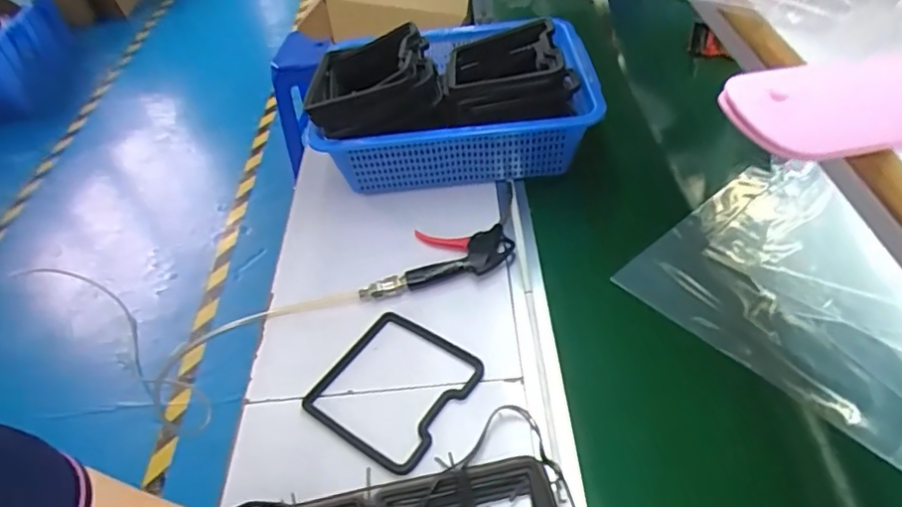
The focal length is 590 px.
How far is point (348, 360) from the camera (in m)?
0.622
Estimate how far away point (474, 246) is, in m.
0.752
